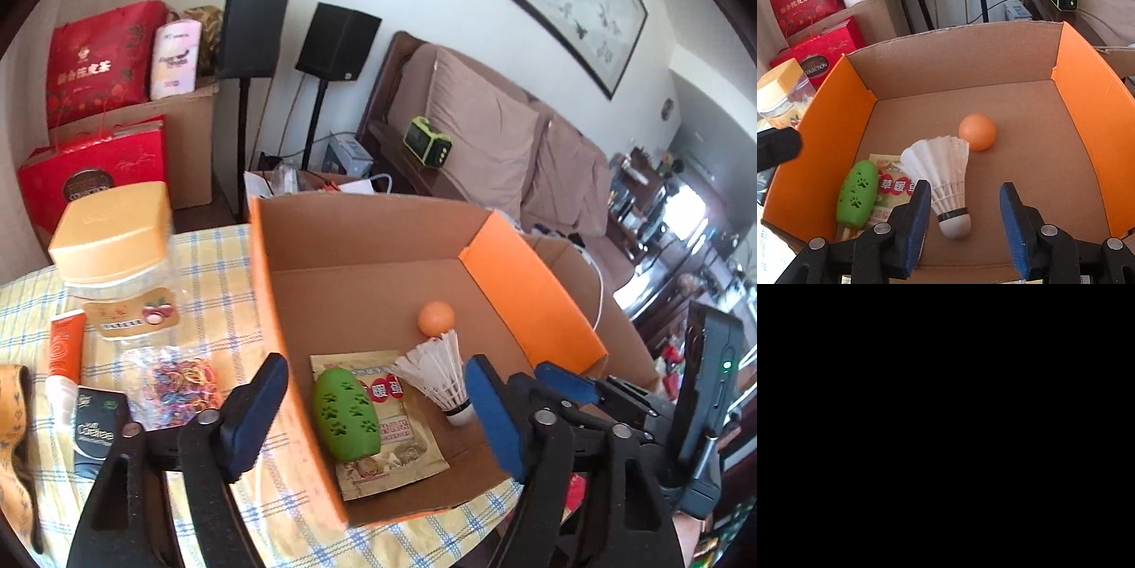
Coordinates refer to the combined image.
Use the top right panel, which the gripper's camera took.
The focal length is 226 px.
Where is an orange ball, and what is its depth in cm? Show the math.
Location: (978, 131)
Edges: (965, 116), (990, 147)
Size in pixels = sqrt((990 - 965)**2 + (147 - 116)**2) = 40 px
Actual size ~ 4.0 cm
Depth = focal length * actual size / size in pixels = 226 * 4.0 / 40 = 22.6 cm
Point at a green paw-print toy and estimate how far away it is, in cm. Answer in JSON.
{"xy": [856, 194], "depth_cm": 19.0}
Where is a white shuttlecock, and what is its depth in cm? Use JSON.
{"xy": [946, 173], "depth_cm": 17.9}
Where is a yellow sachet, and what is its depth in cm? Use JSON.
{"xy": [889, 173], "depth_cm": 23.5}
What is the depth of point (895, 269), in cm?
6.4
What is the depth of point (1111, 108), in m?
0.169
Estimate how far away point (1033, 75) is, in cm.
30.2
